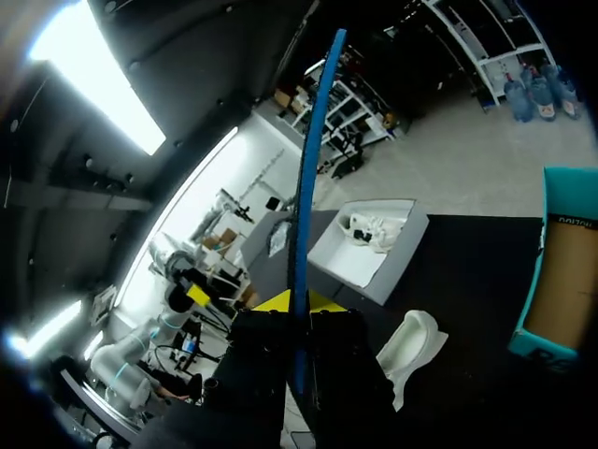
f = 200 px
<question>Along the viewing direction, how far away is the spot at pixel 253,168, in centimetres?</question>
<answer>463</answer>
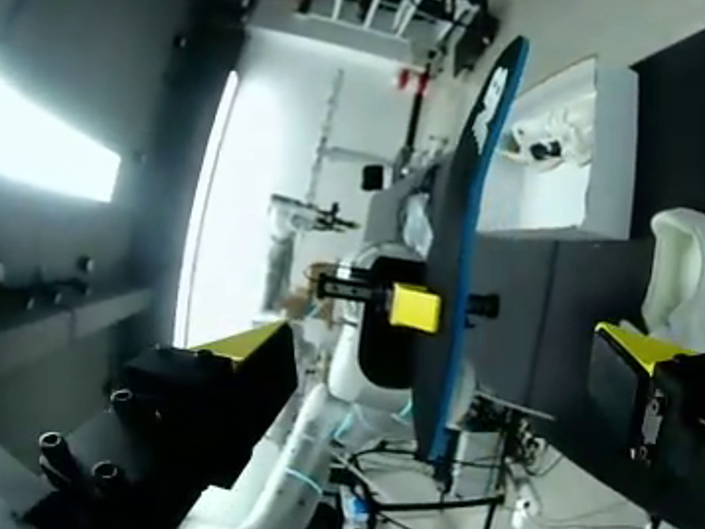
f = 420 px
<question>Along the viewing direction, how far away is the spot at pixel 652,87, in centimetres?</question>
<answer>49</answer>
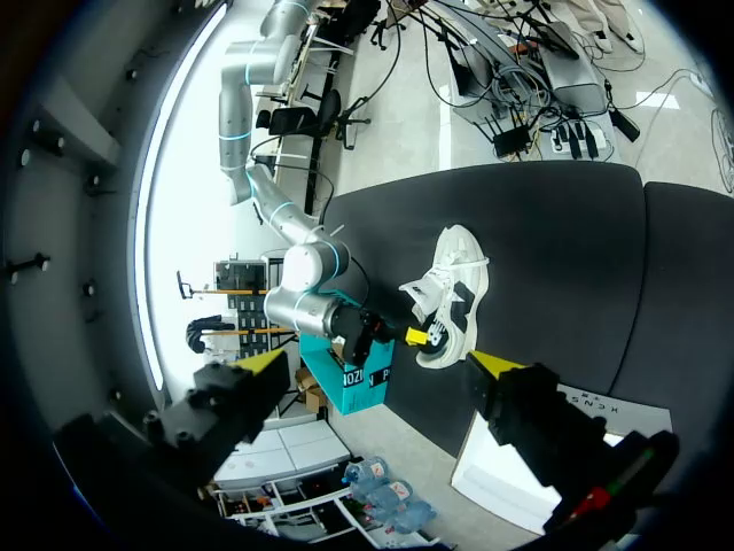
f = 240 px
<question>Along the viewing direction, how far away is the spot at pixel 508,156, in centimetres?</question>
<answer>96</answer>
